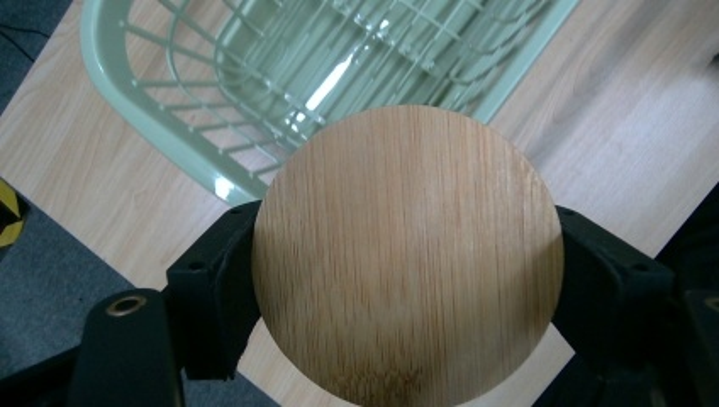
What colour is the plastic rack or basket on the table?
Pale green

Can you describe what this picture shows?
A black gripper holds a round piece of light brown wood above a wood-grain table, with a pale green plastic rack or basket beside it.

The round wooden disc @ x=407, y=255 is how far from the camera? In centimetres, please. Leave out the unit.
7.1

